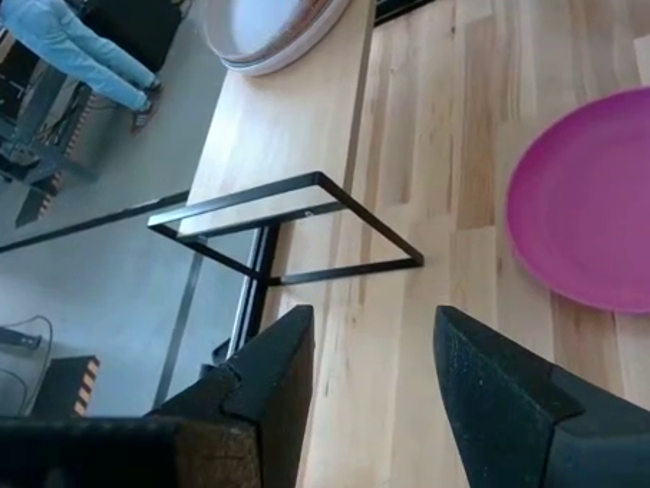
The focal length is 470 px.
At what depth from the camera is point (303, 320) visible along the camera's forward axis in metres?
0.095

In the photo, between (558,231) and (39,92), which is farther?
(39,92)

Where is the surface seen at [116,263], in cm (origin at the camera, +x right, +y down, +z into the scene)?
(-121.7, 11.4, 274.6)

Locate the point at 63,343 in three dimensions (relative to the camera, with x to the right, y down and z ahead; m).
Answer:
(-1.507, 0.576, 2.702)

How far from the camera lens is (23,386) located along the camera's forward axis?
274.8cm

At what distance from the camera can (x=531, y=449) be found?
6.4 centimetres

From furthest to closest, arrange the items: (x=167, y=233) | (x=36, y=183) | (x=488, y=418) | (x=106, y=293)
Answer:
1. (x=36, y=183)
2. (x=106, y=293)
3. (x=167, y=233)
4. (x=488, y=418)

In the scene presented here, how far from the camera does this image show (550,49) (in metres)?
0.481

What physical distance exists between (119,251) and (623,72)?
2.793 metres

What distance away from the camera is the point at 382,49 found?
0.650m

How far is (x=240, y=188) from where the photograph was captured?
43.6cm

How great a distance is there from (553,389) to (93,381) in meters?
2.658

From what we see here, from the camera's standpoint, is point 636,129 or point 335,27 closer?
point 636,129

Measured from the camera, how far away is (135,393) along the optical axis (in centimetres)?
211.1

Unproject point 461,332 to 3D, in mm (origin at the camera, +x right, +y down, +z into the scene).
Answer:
(26, 17, 88)

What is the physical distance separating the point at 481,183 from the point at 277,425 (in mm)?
434

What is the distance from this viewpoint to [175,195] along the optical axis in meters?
2.673

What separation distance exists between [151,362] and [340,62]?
202.1 cm

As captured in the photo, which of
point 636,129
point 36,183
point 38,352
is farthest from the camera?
point 36,183

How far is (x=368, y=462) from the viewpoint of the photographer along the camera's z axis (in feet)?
1.330

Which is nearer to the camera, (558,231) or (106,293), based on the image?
(558,231)

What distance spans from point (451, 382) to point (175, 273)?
237.6 centimetres

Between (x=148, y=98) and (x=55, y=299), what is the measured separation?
5.201 ft
